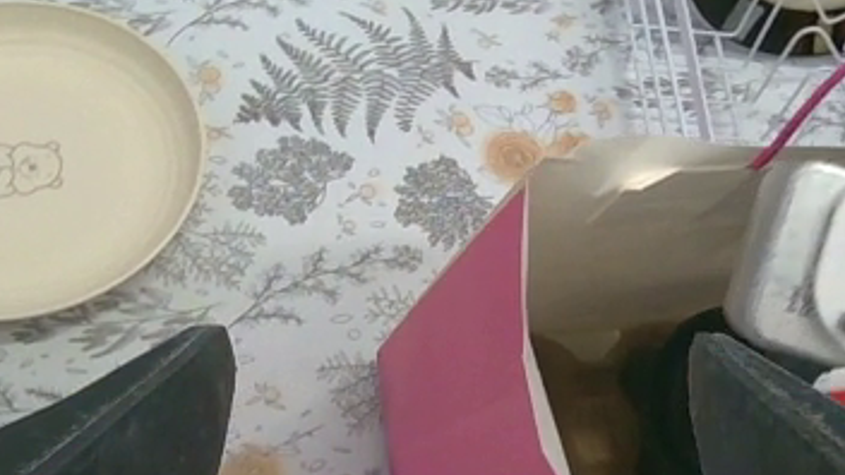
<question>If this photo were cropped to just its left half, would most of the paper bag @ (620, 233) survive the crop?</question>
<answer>No</answer>
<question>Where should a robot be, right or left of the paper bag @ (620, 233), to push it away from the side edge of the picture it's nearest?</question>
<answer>Right</answer>
